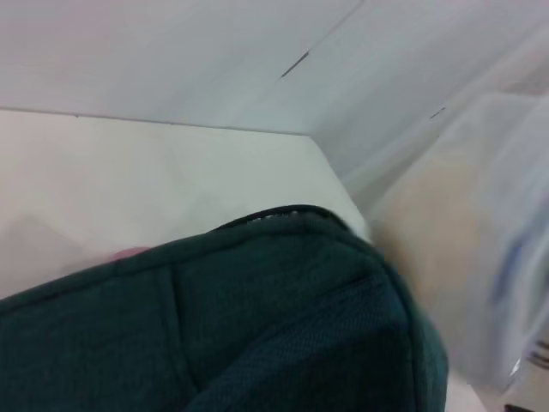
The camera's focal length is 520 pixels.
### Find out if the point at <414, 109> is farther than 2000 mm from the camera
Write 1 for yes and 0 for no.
0

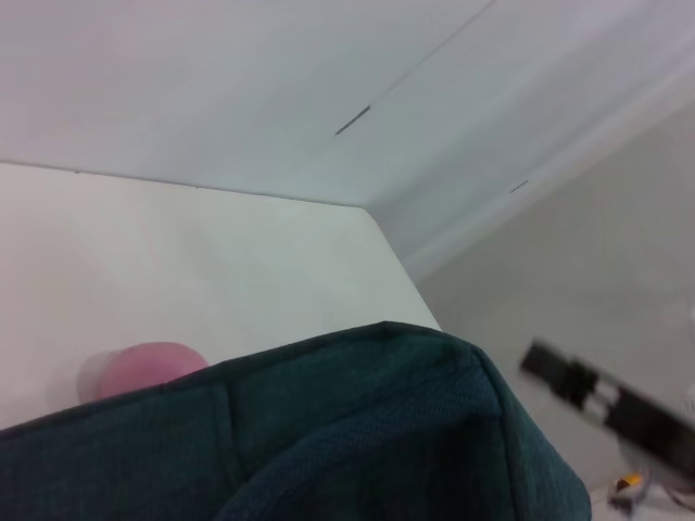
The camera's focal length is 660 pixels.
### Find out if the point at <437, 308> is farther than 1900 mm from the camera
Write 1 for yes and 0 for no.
0

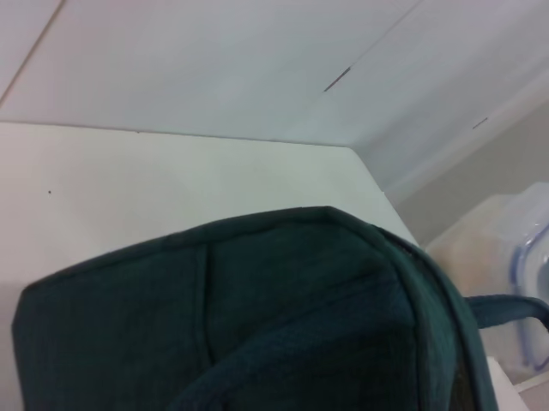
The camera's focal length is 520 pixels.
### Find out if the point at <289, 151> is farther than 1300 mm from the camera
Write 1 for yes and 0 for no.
0

